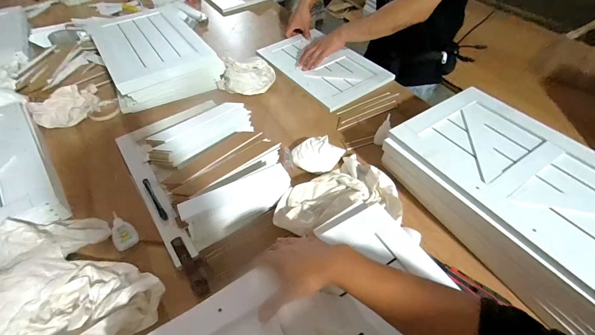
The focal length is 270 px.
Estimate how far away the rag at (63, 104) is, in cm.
77.2
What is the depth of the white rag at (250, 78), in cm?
88.4
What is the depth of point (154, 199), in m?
0.581
